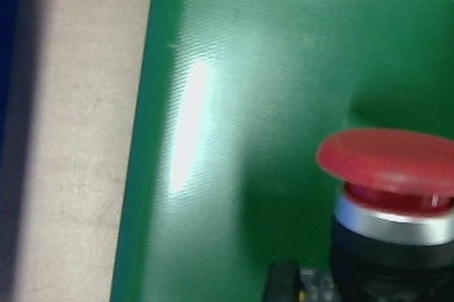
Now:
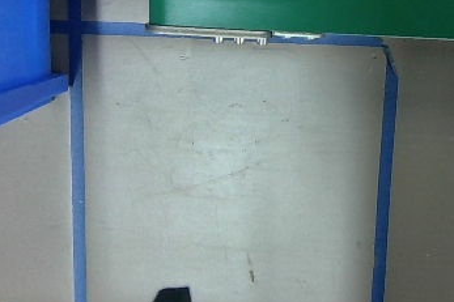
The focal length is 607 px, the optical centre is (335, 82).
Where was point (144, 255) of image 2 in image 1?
out of view
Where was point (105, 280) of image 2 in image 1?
out of view
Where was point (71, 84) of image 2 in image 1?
out of view
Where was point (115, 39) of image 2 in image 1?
out of view
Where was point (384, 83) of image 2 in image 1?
out of view
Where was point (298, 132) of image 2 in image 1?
out of view
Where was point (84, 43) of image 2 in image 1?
out of view
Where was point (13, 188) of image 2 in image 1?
out of view
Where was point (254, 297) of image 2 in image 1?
out of view
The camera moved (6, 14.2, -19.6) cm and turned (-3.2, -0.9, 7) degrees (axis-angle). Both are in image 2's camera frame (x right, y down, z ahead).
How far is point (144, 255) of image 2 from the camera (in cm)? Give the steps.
Match in image 1: out of view, so can't triangulate
Depth ≈ 48.2 cm
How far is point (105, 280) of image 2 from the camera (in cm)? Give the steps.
Match in image 1: out of view, so can't triangulate
Depth ≈ 48.6 cm
